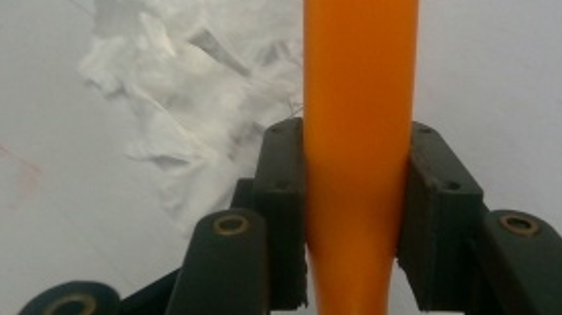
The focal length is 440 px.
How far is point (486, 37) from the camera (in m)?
0.21
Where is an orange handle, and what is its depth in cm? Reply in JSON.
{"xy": [358, 91], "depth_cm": 8.3}
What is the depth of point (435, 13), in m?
0.22
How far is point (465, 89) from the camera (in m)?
0.20
